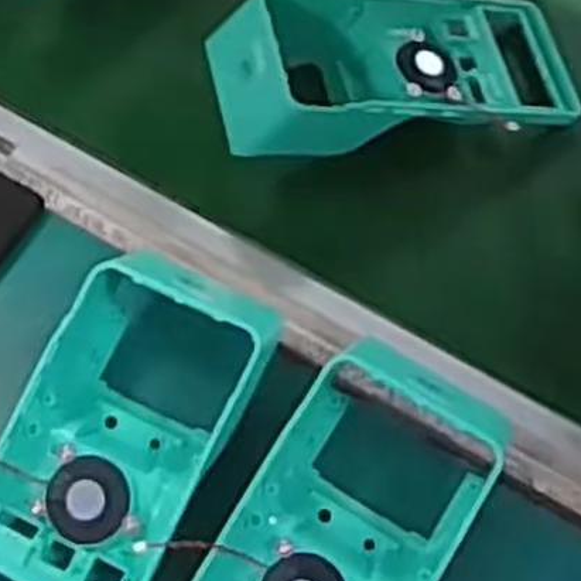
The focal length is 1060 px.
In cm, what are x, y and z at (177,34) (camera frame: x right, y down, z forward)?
(-6.6, -14.9, 61.0)

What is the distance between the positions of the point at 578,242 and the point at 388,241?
98 mm

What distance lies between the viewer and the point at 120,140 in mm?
567

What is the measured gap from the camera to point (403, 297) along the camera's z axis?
536 mm

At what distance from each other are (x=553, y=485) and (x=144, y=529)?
0.183 meters

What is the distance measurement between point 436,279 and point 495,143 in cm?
8.2

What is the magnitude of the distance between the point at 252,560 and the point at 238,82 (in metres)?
0.233

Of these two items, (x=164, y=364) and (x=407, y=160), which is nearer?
(x=164, y=364)

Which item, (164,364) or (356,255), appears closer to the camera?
(164,364)

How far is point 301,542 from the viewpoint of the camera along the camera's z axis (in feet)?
1.444

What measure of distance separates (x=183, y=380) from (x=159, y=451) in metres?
0.042

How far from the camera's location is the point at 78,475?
1.454 ft

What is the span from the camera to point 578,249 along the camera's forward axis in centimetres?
54.8

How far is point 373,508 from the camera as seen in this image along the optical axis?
0.465m

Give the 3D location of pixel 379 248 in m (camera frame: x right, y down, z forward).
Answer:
(0.046, -0.022, 0.554)

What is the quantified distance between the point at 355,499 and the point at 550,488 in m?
0.089

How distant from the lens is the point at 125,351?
48.6cm

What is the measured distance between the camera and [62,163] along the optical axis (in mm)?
547

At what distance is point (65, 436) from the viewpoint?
45.2cm

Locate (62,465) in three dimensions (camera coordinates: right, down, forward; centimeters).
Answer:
(-9.5, 7.3, 44.6)
